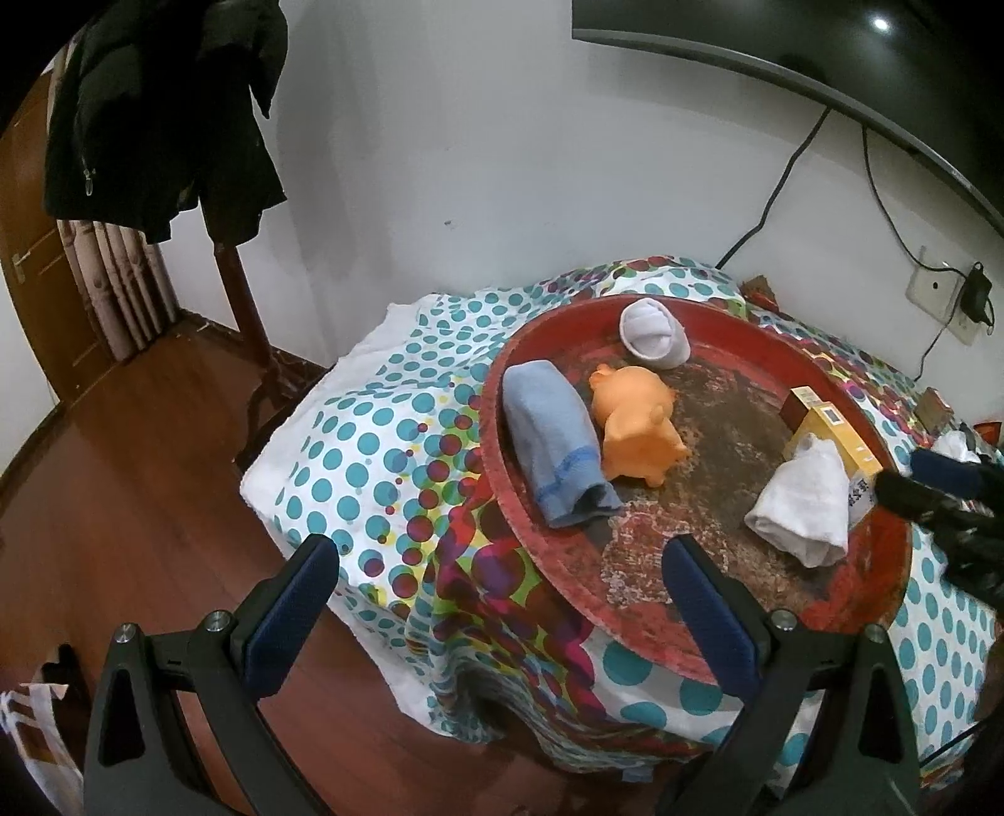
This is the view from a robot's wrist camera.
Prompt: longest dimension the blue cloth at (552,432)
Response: About 3.6 inches.

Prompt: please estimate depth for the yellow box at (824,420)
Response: About 7.6 inches.

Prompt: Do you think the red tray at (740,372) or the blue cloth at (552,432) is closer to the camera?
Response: The blue cloth.

